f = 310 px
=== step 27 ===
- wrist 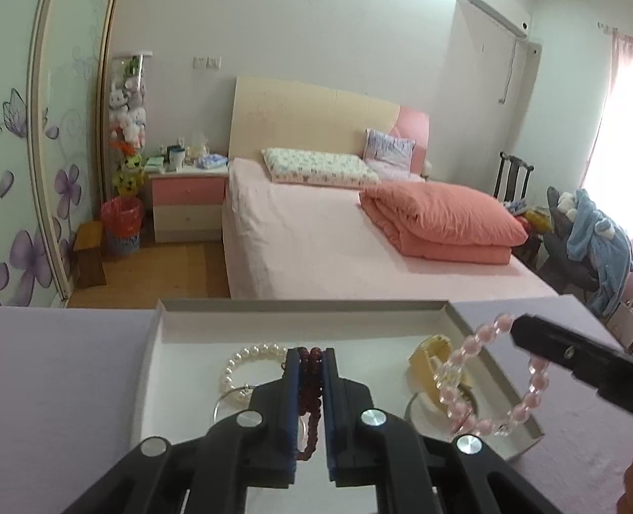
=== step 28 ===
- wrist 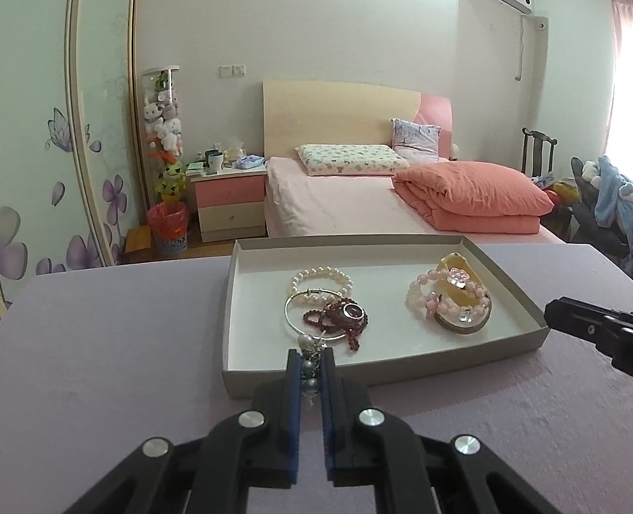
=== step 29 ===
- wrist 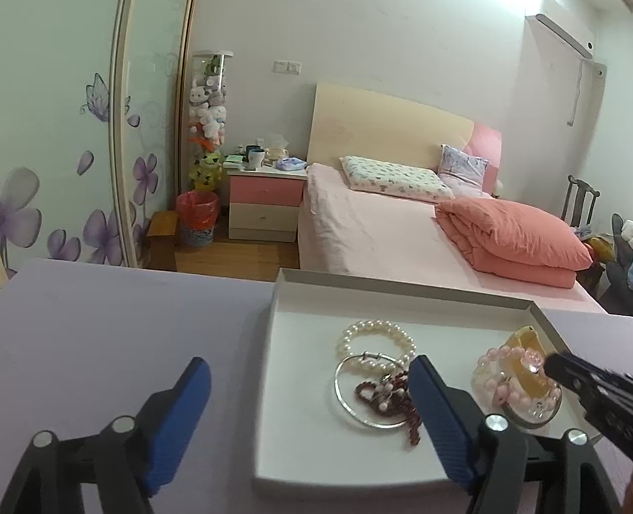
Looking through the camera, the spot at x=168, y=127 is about 5.4 feet away.
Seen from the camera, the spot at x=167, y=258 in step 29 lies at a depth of 4.9 feet.
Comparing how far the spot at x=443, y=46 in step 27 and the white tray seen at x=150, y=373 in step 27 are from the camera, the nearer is the white tray seen at x=150, y=373 in step 27.
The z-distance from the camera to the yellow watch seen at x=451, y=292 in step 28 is 1.1 feet.
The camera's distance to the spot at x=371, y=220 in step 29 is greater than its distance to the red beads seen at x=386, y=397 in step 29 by 3.7 feet.
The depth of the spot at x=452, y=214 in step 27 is 3.8 feet.
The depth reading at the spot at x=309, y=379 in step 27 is 0.4 feet.
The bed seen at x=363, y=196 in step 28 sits 5.0 feet from the camera.
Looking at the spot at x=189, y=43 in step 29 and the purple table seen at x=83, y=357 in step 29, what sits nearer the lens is the purple table seen at x=83, y=357 in step 29.
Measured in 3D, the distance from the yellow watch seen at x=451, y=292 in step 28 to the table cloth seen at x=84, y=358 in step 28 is 1.3 feet.
